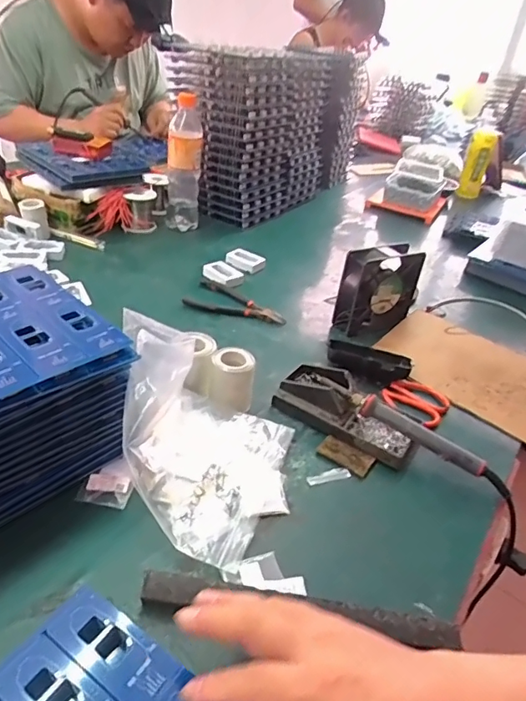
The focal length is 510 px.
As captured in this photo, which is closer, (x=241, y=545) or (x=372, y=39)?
(x=241, y=545)

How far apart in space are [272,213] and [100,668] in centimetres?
94.3

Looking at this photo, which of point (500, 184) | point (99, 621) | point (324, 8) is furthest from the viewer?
point (324, 8)

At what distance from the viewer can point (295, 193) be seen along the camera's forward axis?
3.847 feet

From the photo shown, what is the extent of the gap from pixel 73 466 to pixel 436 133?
2043mm

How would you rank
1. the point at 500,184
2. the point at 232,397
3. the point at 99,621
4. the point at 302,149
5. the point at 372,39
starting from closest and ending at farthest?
1. the point at 99,621
2. the point at 232,397
3. the point at 302,149
4. the point at 500,184
5. the point at 372,39

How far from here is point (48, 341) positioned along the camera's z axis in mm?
423

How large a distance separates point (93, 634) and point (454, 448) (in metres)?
0.372

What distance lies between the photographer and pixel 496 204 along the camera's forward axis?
142.5cm

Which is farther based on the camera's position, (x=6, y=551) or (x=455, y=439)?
(x=455, y=439)

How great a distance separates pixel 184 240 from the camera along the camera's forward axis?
3.157 ft

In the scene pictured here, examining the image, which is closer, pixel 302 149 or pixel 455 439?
pixel 455 439

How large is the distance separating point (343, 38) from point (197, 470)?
2.294 metres

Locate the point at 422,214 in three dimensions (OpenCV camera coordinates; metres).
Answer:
(0.364, -0.312, 1.165)

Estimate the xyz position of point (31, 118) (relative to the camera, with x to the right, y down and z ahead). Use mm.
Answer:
(-573, -575, 1258)

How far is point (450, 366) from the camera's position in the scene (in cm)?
67.9

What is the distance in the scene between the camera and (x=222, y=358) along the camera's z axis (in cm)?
56.0

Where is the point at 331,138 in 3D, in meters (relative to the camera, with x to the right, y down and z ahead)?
(0.171, -0.527, 1.263)

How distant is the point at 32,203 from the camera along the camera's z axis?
0.855 m

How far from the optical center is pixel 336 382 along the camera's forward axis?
1.903 feet

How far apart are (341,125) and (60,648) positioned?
124.6 cm

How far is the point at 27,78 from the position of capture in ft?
4.123

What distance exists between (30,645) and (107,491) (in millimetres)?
144
